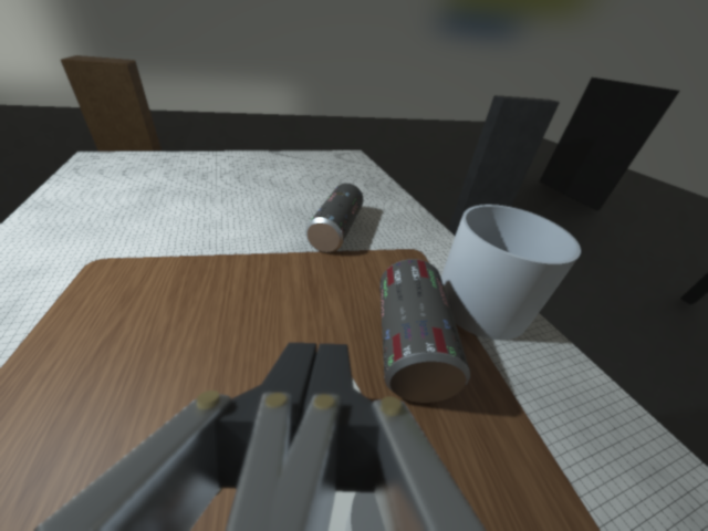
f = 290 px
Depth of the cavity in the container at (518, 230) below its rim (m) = 0.097
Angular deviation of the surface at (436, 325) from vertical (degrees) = 83
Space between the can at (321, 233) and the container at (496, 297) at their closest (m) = 0.132
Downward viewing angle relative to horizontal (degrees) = 38
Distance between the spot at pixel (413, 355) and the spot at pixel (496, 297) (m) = 0.120
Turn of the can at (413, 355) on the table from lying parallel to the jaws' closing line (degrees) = 89
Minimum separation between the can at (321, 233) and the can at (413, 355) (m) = 0.093
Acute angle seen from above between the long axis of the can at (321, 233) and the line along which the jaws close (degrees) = 77
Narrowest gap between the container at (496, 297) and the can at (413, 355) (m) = 0.010
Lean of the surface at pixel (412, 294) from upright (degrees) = 70
